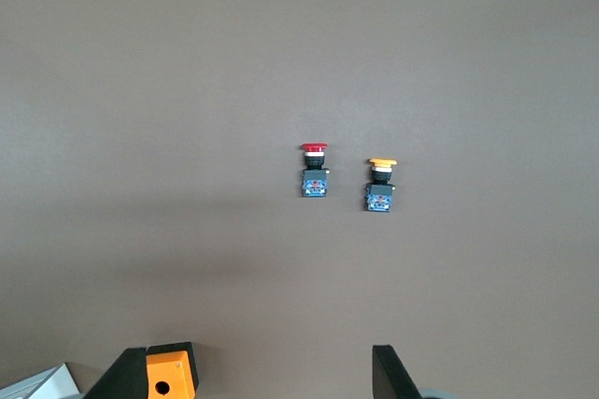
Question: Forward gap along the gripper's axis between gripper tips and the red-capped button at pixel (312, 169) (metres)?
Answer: About 0.410 m.

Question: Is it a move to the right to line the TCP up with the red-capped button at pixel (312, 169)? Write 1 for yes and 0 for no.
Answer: 1

